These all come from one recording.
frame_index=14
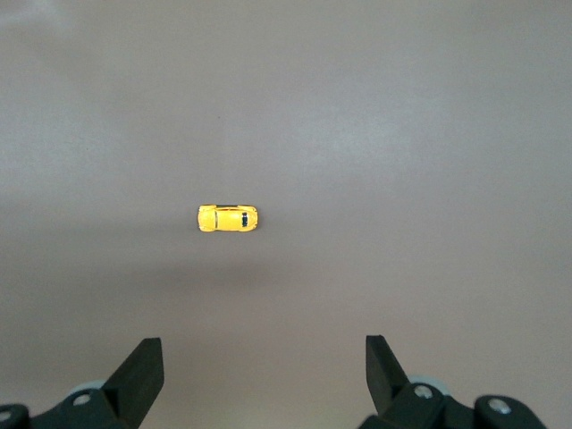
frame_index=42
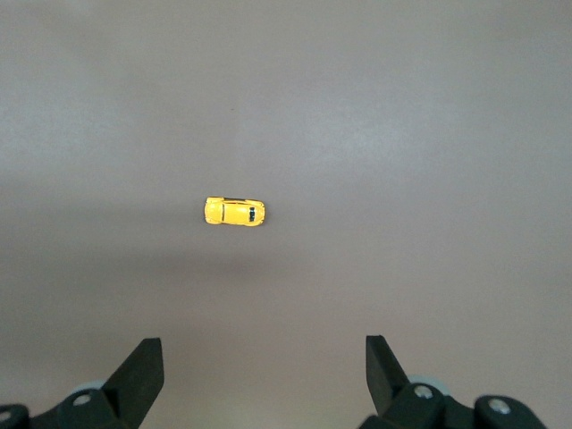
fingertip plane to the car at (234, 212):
0.425 m
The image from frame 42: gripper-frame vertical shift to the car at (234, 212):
Up by 0.017 m
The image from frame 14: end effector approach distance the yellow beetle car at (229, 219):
0.429 m
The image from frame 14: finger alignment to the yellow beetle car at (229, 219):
Left by 0.085 m and up by 0.004 m
